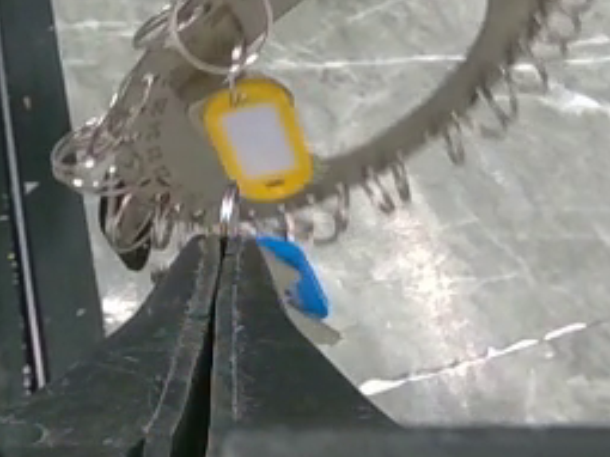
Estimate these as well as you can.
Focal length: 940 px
how wide would u say the yellow-headed key is
Measure in centimetres. Number only. -> 2.1
